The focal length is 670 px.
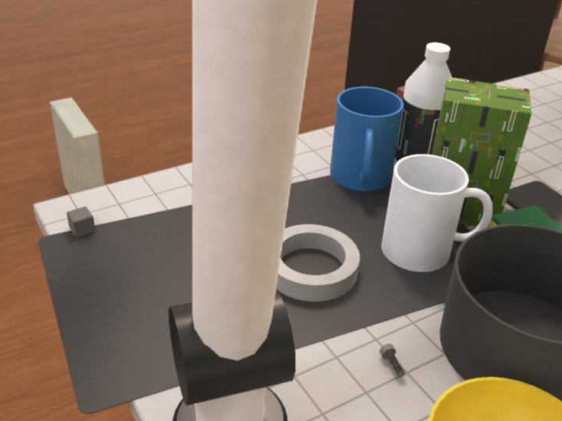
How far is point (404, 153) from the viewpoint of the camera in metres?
0.928

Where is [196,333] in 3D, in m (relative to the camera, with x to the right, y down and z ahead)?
(-0.059, 0.087, 0.471)

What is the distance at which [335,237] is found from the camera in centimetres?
78.2

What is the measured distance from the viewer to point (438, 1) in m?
1.928

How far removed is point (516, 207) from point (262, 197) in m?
0.614

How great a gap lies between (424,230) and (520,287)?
12.6cm

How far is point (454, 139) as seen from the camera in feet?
2.594

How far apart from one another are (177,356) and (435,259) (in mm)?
373

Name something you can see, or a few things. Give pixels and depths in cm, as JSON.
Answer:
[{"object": "bottle", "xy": [423, 103], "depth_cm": 87.3}, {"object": "bolt", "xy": [390, 355], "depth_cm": 65.8}, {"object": "mug", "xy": [365, 137], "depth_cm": 85.9}, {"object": "cube", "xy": [81, 221], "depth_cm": 79.1}]

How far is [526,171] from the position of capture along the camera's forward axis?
96.9 cm

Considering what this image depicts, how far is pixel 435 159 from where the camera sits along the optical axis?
77.7cm

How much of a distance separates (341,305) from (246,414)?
0.760 feet

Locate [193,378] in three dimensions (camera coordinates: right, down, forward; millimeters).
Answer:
(-61, 117, 465)

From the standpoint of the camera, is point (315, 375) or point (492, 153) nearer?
point (315, 375)

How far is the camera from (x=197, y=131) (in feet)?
1.132

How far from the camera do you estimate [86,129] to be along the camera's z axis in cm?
202.9

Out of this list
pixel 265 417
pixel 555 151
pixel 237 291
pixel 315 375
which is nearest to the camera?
pixel 237 291

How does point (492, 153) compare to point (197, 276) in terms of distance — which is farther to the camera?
point (492, 153)
